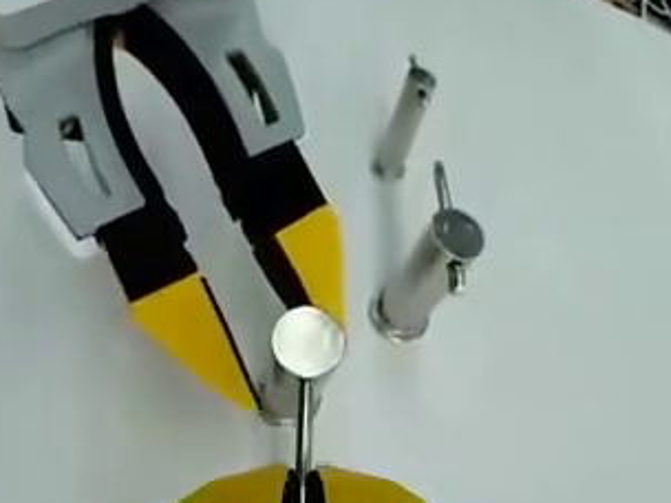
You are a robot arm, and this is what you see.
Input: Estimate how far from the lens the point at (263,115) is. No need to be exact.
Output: ~14 centimetres.
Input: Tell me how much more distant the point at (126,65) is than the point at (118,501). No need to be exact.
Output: ~12 centimetres.
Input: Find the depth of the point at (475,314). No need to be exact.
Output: ~21 centimetres.
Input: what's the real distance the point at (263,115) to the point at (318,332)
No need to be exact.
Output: ~7 centimetres.
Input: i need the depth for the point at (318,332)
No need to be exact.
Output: ~12 centimetres.
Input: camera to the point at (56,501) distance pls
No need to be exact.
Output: ~13 centimetres.
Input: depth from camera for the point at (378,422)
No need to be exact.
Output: ~17 centimetres.
